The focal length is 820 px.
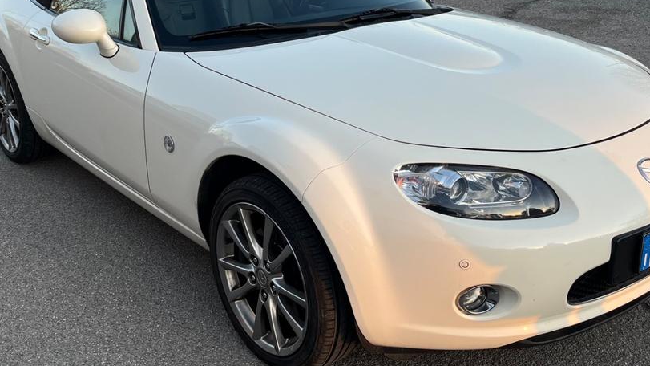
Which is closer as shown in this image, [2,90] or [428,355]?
[428,355]

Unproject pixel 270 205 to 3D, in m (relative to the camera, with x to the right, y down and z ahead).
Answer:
(-0.18, 0.07, 2.64)

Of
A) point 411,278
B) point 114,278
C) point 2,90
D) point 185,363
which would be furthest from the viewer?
point 2,90

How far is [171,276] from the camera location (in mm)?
3558

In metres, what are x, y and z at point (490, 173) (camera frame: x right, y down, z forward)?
(0.48, -0.03, 2.45)

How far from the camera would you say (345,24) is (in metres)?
3.47

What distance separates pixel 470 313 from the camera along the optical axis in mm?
2474

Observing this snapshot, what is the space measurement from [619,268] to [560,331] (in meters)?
0.26

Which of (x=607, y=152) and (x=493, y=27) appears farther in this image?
(x=493, y=27)

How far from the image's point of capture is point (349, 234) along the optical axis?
2.43 m

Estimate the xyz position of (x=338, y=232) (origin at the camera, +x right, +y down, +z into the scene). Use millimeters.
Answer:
(39, 145, 2443)

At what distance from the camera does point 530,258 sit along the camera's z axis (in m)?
2.37

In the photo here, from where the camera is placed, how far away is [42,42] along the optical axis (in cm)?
401

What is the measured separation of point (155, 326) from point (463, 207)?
1404 mm

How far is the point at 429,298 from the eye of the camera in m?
2.43

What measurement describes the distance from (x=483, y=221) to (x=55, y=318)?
1.79 meters

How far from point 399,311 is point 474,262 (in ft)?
0.91

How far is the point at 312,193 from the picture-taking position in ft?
8.14

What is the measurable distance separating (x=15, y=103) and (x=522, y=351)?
10.3 feet

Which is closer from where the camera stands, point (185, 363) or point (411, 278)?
point (411, 278)

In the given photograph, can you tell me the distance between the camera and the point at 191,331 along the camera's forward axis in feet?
10.3

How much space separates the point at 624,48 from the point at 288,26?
434cm

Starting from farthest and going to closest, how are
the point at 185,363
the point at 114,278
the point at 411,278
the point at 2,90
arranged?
1. the point at 2,90
2. the point at 114,278
3. the point at 185,363
4. the point at 411,278
